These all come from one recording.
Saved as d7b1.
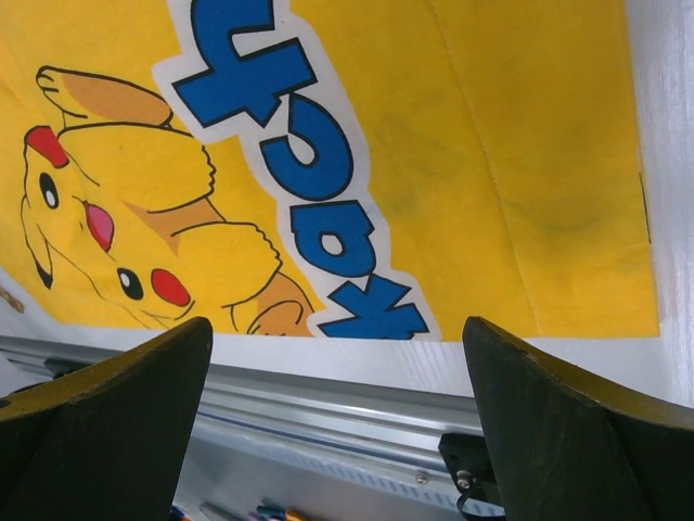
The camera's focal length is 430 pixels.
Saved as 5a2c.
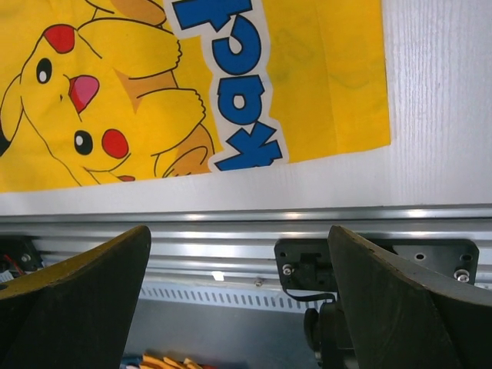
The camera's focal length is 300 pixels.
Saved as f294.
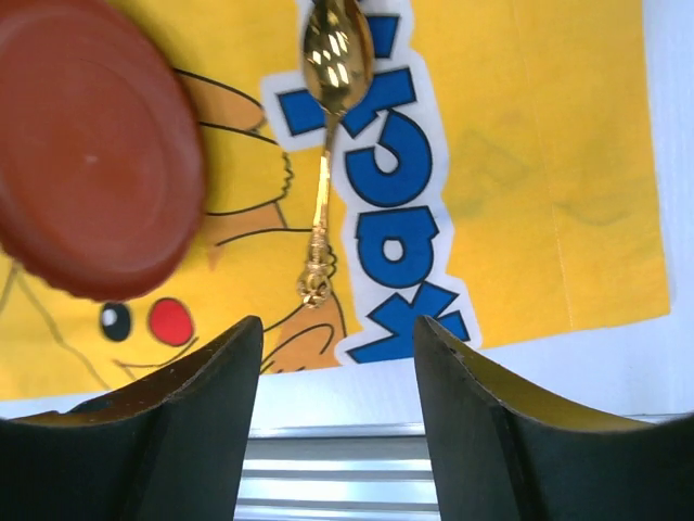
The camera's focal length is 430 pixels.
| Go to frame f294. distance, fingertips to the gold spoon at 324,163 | 10.3 centimeters |
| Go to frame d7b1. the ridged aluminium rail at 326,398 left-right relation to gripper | left |
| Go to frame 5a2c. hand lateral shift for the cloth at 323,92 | 7.1 centimeters right |
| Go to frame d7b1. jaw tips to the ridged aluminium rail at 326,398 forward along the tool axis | 5.4 centimeters |
